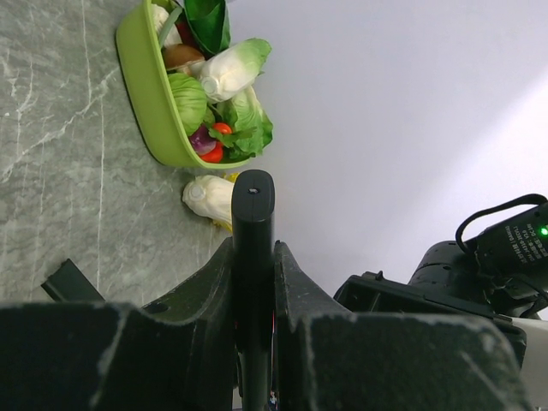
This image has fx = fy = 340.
1. Give the 3D distance separating the point at <47, 229> and the point at <458, 88>.
788 millimeters
2. Give the 3D distance separating the point at <162, 232> and the point at <222, 399>.
452 millimeters
3. Give the 3D distance separating the point at <352, 36> and the point at <50, 267>.
742 millimeters
4. How much extra distance from the camera does the point at <162, 232> have compared with the point at <222, 399>?
425 millimeters
